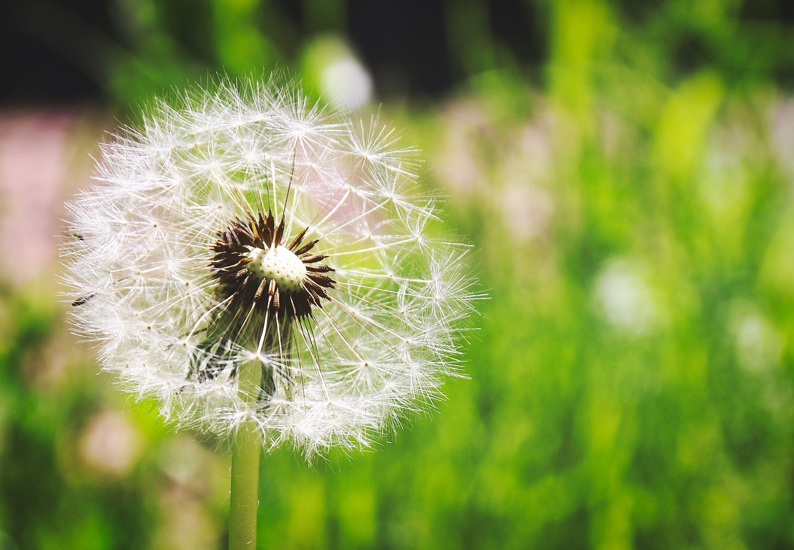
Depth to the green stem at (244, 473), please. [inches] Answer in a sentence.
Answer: In camera coordinates, the green stem at (244, 473) has a depth of 3.1 inches.
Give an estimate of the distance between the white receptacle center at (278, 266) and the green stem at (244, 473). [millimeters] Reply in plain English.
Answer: Straight-line distance, the white receptacle center at (278, 266) to the green stem at (244, 473): 21 millimeters.
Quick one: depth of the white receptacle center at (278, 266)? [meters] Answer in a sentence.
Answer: The estimated depth of the white receptacle center at (278, 266) from the camera is 0.088 meters.
